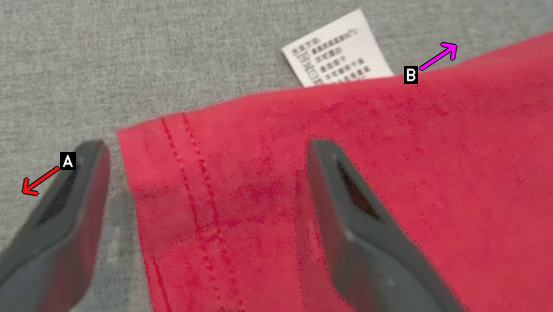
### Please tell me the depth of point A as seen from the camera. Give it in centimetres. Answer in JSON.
{"value_cm": 12.8}

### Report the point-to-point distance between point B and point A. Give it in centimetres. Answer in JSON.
{"value_cm": 13.2}

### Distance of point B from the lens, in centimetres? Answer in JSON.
{"value_cm": 15.7}

